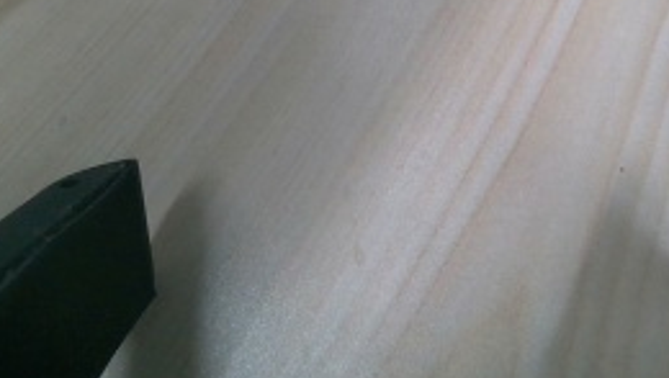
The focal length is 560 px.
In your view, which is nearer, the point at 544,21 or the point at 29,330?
the point at 29,330

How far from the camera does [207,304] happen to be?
0.100 m

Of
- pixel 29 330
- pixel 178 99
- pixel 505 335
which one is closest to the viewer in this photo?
pixel 29 330

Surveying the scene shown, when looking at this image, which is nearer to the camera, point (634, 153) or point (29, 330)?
point (29, 330)

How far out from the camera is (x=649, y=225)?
102 millimetres

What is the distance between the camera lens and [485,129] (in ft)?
0.364

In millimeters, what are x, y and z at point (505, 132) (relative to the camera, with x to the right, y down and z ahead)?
(35, -11, 111)

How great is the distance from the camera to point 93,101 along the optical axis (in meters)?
0.117

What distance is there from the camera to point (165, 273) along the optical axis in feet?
0.335

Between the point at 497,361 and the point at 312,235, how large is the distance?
3.8 cm

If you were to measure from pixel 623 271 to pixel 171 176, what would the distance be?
0.282ft

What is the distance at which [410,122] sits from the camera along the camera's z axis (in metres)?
0.112

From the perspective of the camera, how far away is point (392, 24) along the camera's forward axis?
122 mm

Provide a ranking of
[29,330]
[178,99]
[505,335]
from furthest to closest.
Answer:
1. [178,99]
2. [505,335]
3. [29,330]

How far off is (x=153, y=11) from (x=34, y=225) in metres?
0.072

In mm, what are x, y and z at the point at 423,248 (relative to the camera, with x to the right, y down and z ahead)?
(16, 11, 102)

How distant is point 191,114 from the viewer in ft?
0.376

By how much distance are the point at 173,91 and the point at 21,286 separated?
62mm

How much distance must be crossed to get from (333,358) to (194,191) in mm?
40

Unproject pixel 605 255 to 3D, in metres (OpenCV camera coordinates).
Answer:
(0.049, 0.012, 0.100)

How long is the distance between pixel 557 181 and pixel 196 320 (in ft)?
0.233

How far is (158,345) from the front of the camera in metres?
0.098

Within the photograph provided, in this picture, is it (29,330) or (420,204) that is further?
(420,204)
